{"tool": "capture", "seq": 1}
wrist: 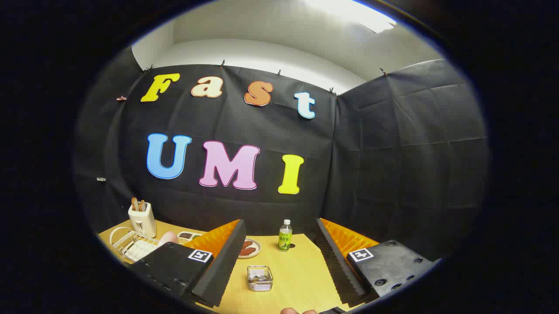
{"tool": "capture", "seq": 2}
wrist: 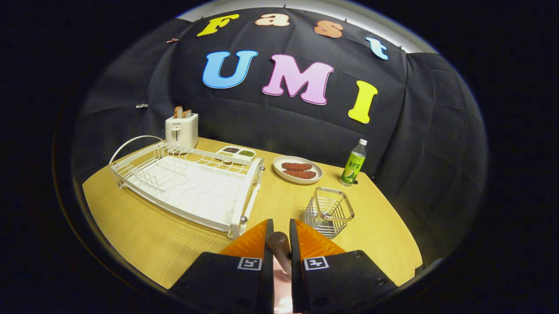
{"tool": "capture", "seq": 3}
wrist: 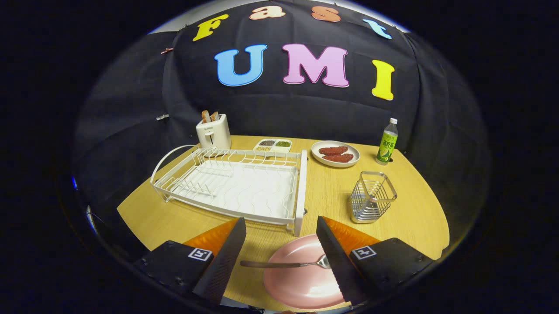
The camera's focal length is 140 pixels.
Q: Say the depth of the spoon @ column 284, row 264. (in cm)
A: 19.1 centimetres
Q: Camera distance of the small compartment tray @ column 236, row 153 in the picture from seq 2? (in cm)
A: 58.3 centimetres
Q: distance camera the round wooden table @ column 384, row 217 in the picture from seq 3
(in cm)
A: 27.6 centimetres
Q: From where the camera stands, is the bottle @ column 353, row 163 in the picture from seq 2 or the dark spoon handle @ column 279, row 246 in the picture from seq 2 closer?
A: The dark spoon handle
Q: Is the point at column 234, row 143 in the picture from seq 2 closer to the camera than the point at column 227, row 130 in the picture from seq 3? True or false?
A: False
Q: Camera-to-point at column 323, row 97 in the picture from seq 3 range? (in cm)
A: 65.2 centimetres
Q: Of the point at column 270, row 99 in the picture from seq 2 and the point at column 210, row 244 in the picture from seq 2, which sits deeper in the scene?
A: The point at column 270, row 99 in the picture from seq 2
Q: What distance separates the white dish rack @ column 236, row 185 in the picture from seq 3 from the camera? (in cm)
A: 40.6 centimetres
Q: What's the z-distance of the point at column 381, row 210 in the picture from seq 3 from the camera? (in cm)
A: 24.0 centimetres
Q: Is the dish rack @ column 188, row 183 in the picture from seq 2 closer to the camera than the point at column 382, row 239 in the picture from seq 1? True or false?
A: True
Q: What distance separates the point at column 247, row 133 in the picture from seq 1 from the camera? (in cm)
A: 85.7 centimetres
